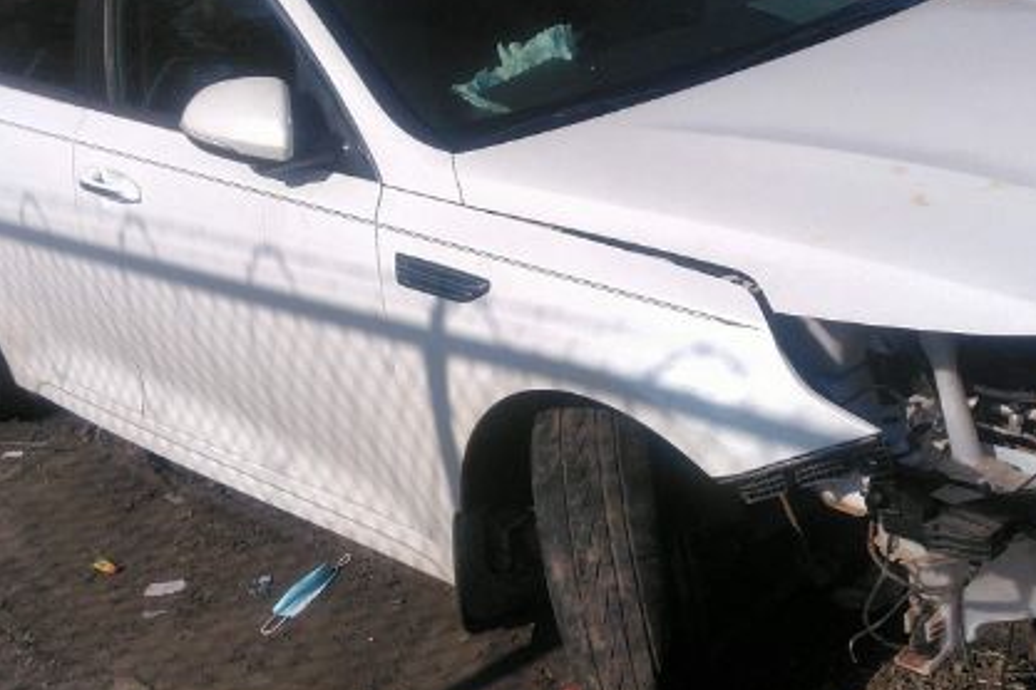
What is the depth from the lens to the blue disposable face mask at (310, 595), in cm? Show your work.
Opposite edges: (261, 632), (347, 557)
Real size across the view ~ 29.6 cm
Apparent size = sqrt((347 - 261)**2 + (632 - 557)**2) = 114 px
Focal length ~ 1770 px
Depth = focal length * real size / apparent size = 1770 * 29.6 / 114 = 459.6 cm
